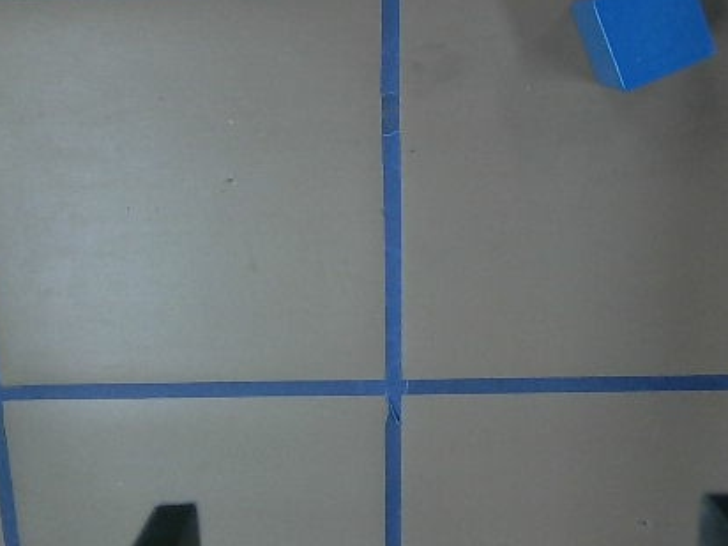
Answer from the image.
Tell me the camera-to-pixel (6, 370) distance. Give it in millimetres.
513
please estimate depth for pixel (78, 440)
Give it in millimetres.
525
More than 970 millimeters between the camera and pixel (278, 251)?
no
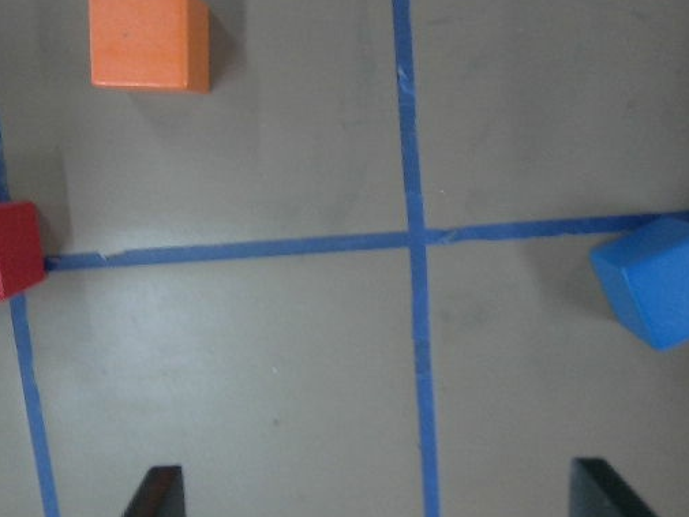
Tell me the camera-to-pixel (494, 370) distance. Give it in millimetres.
391
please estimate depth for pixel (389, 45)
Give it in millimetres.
355
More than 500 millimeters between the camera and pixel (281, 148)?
no
